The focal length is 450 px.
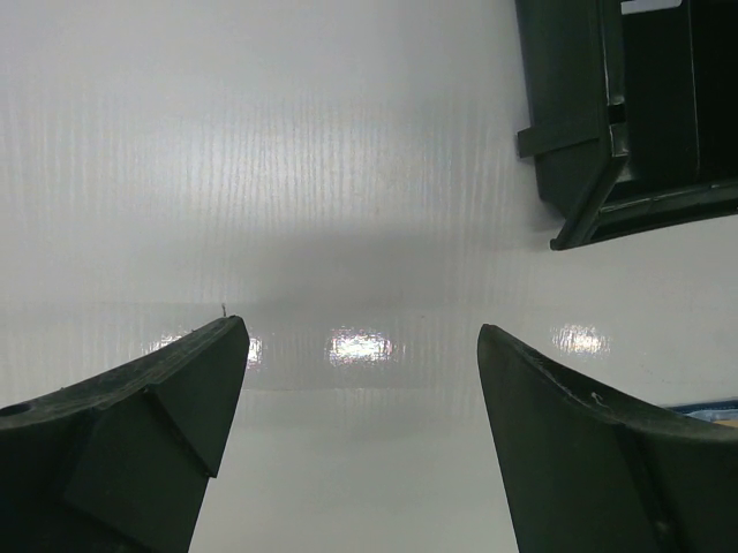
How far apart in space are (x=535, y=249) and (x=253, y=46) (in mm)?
182

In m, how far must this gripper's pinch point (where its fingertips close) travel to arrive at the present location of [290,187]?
0.110

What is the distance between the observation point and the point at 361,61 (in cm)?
22.8

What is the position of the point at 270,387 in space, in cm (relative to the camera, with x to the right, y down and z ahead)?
(-5.5, 6.0, 24.5)

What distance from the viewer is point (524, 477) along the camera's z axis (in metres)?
0.100

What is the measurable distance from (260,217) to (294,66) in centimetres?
7.7

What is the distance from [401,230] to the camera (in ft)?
0.794

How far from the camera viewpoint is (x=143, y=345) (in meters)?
0.235

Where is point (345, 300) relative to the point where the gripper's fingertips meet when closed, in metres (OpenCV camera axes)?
(-0.009, -0.004, 0.094)

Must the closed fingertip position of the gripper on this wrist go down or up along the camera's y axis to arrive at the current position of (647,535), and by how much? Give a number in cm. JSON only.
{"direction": "down", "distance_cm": 1.9}

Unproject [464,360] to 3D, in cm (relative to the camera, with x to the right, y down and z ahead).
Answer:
(5.3, 4.7, 25.6)

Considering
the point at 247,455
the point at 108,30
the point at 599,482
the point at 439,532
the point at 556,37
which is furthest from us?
the point at 439,532

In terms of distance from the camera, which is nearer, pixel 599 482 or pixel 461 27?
pixel 599 482

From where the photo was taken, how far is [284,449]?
0.251 m

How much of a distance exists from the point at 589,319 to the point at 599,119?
13.6cm

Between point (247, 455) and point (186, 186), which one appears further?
point (247, 455)

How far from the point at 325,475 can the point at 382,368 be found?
7.0 centimetres

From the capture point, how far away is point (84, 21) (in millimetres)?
211

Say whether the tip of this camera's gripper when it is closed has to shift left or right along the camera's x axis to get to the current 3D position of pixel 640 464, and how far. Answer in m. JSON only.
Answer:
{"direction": "right", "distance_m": 0.039}

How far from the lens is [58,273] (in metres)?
0.225

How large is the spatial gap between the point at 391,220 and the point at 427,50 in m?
0.089

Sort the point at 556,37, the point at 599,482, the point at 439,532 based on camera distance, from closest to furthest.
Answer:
the point at 599,482, the point at 556,37, the point at 439,532

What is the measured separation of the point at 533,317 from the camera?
0.257 m

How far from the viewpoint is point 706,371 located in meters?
0.276

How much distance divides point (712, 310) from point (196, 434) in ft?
0.979

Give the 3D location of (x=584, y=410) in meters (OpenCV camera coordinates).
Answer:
(0.036, 0.023, 0.076)
